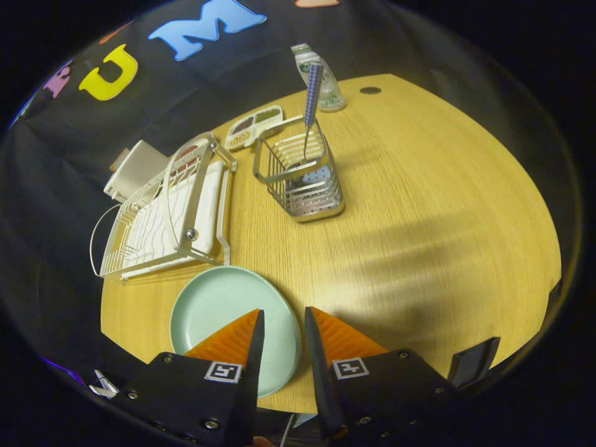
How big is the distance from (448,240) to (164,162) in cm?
77.8

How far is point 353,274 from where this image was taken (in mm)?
193

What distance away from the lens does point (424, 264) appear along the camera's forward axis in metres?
0.168

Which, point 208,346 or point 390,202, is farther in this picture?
point 390,202

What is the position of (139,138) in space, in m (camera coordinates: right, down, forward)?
(-0.661, -0.429, 0.590)

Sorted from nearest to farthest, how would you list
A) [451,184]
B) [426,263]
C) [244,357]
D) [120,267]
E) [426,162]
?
[244,357]
[426,263]
[451,184]
[426,162]
[120,267]

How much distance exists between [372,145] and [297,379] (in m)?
0.364

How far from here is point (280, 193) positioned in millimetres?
245

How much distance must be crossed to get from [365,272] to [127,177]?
62.0 cm

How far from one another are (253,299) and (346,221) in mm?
148

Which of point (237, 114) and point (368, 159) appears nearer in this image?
point (368, 159)

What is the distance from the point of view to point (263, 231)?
272 millimetres

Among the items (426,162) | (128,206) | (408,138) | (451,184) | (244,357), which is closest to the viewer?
(244,357)

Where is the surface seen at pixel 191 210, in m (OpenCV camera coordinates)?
(-0.138, -0.020, 0.239)

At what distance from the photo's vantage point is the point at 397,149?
25.7 centimetres

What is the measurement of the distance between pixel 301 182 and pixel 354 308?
0.184m

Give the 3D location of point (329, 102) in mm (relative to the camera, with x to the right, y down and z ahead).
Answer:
(69, -285, 343)

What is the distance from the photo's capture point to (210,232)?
0.290m

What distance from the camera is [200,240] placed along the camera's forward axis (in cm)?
29.1

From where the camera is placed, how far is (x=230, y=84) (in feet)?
1.694

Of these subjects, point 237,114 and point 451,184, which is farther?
point 237,114

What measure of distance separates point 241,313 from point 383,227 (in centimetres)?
19.7

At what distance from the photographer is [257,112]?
1.574ft
